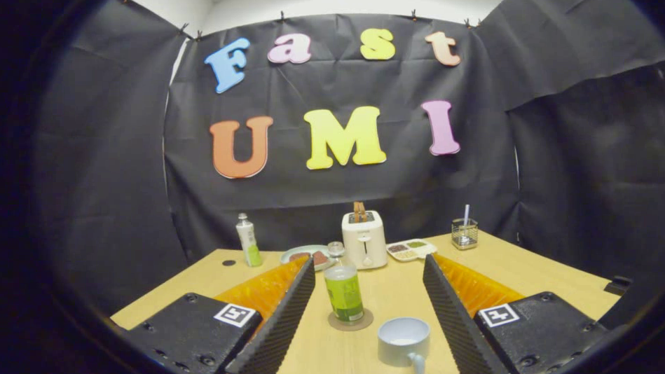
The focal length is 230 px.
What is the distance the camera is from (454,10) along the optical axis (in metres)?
0.899

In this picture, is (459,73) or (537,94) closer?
(537,94)

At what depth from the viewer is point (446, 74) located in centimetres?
93.1

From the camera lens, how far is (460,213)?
930 mm

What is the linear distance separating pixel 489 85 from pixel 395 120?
2.099 feet

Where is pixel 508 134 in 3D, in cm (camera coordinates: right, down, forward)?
(90.5, -30.6, 88.1)

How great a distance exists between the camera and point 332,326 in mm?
382

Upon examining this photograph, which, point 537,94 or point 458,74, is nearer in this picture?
point 537,94

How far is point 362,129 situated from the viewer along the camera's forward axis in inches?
37.38

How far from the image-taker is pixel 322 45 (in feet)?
3.109

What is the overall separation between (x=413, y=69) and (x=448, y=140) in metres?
0.455

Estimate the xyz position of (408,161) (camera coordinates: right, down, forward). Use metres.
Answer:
(0.329, -0.126, 0.935)

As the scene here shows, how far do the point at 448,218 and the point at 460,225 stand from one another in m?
0.262

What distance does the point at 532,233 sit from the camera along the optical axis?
2.570ft

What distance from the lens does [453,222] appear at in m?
0.705

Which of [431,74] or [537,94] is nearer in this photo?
[537,94]

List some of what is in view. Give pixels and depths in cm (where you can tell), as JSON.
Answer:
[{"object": "grey cup", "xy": [403, 342]}, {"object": "green-labelled bottle", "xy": [344, 292], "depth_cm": 37.1}, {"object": "plate", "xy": [292, 256]}, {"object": "wire holder", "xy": [464, 233]}, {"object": "round coaster", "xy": [352, 326], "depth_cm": 37.5}, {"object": "compartment tray", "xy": [410, 250], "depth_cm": 71.6}]

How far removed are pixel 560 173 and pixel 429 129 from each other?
686 mm
